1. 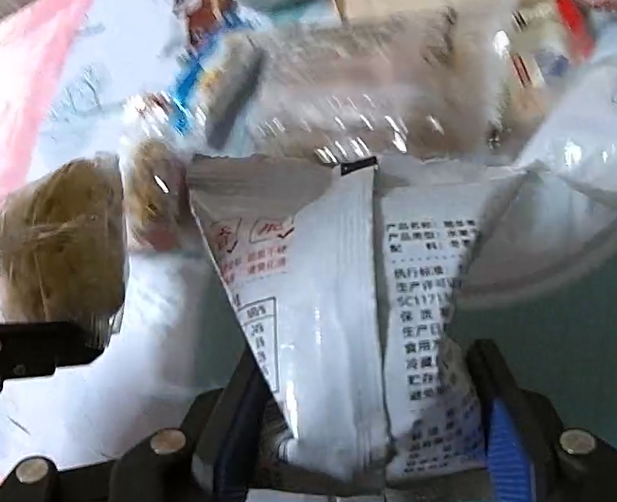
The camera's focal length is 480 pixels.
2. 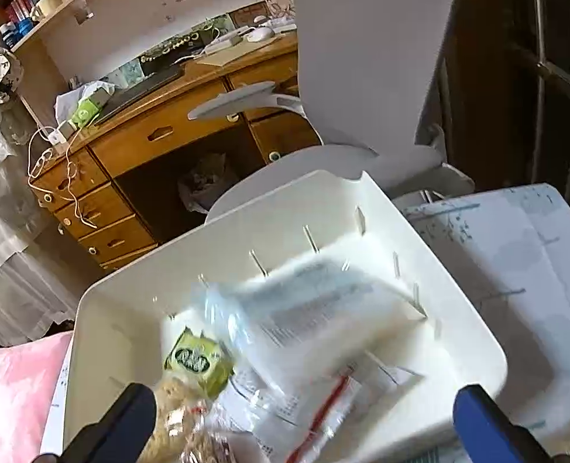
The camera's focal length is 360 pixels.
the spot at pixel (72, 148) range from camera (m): 1.00
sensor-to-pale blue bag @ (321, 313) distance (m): 0.26
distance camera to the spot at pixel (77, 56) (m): 1.26
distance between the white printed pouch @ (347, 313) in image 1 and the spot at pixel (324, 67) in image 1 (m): 0.12
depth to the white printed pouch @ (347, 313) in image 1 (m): 0.09
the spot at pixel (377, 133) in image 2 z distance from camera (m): 0.61
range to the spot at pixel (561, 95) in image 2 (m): 0.41
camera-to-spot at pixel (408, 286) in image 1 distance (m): 0.09
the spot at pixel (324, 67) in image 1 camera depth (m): 0.18
